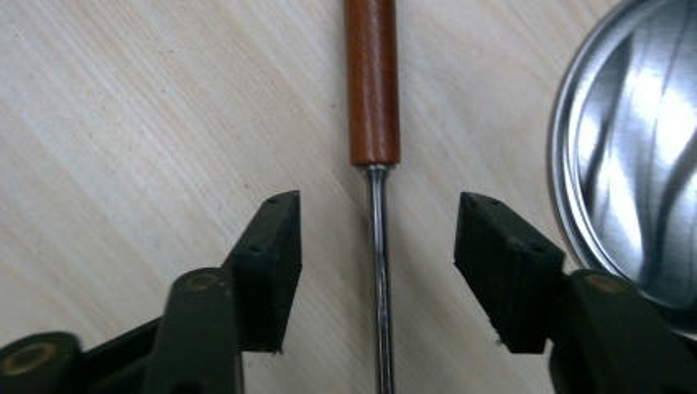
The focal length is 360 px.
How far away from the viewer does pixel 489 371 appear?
0.467 ft

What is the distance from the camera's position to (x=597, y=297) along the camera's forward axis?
0.063 m

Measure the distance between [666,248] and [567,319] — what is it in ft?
0.378

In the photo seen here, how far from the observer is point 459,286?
0.139 metres

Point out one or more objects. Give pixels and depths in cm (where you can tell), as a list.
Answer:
- brown wooden handle [373, 84]: 11.6 cm
- thin metal shaft [375, 271]

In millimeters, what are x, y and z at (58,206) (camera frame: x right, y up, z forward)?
(-103, -3, 126)

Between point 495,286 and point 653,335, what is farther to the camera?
point 495,286

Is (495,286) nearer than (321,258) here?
Yes

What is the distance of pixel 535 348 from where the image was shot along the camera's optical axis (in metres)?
0.073

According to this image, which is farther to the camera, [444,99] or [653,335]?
[444,99]

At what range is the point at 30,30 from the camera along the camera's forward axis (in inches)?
4.84

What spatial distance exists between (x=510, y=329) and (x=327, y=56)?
0.106 meters

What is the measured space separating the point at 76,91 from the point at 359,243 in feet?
0.376

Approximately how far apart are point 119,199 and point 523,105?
0.507 feet

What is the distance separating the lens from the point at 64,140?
125 millimetres

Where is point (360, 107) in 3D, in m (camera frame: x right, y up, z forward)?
(0.004, 0.029, 0.117)

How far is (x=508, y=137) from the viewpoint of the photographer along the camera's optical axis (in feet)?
0.451

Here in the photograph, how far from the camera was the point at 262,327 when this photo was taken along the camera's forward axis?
0.235ft
